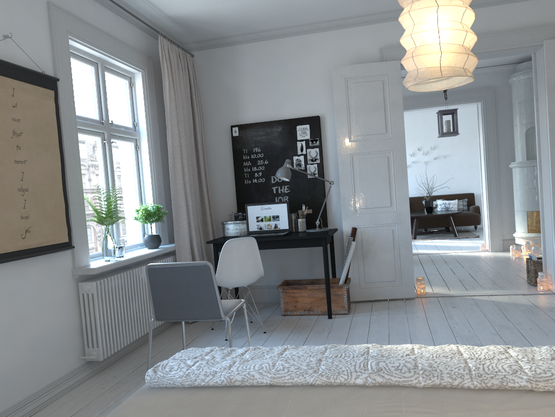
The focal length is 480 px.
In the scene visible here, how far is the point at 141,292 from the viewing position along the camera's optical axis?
3.85 meters

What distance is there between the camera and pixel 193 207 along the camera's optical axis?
4.70 metres

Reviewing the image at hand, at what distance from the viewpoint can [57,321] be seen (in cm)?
308

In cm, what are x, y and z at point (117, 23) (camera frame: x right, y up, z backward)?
(-134, 162, -403)

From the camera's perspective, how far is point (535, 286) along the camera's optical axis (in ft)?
16.1

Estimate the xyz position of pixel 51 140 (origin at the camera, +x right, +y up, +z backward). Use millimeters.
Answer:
(-1447, 488, -3073)

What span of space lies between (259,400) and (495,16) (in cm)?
448

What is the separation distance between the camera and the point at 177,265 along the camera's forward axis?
9.14 feet

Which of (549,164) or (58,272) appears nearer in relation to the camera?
(58,272)

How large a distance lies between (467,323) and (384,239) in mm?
1203

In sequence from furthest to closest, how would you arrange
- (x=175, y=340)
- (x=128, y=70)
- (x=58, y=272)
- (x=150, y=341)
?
(x=128, y=70) → (x=175, y=340) → (x=58, y=272) → (x=150, y=341)

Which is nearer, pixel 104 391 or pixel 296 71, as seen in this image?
pixel 104 391

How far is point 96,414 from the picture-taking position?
2.69 metres

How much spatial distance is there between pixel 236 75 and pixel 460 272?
3602mm

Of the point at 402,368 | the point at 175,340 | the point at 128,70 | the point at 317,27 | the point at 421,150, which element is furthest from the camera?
the point at 421,150

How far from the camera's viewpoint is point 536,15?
4438mm

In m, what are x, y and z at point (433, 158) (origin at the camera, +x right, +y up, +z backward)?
(3.69, 1.40, -11.37)

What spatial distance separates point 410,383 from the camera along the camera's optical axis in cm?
137

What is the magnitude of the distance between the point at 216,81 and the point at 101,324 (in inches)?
115

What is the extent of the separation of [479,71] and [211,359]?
7.07m

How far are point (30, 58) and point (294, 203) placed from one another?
276cm

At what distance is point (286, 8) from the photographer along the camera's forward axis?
14.3 feet

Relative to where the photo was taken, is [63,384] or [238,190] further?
[238,190]
